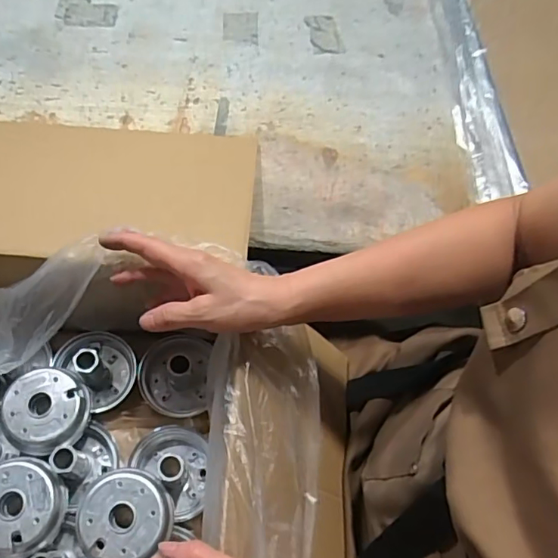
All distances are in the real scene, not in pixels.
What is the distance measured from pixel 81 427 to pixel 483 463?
1.203 feet

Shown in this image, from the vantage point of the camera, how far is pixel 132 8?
29.12 inches

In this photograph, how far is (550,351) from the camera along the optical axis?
319 millimetres

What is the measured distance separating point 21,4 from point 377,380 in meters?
0.701

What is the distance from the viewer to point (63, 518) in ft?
1.499

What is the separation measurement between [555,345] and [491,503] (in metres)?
0.104

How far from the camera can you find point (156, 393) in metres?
0.552

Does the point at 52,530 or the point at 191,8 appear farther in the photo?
the point at 191,8

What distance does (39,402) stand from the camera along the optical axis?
0.489m

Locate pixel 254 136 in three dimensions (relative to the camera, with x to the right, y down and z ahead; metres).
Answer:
(-0.034, -0.166, 0.628)

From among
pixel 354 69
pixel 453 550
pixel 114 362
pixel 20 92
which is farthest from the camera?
pixel 354 69

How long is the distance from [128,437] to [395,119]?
0.490 meters

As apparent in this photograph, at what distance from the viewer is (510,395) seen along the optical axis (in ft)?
1.134

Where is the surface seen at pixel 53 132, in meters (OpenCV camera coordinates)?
(-0.275, -0.175, 0.605)

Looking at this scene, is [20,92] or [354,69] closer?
[20,92]

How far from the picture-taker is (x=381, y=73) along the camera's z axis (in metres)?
0.705

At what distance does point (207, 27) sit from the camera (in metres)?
0.731

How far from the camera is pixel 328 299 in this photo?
42.5 cm

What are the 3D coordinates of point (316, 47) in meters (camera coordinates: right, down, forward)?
(0.043, -0.305, 0.727)

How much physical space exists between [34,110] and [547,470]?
2.093ft

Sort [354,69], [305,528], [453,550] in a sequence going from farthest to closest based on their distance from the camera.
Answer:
1. [354,69]
2. [305,528]
3. [453,550]

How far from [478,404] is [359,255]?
0.148 m

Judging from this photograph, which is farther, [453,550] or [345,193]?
[345,193]
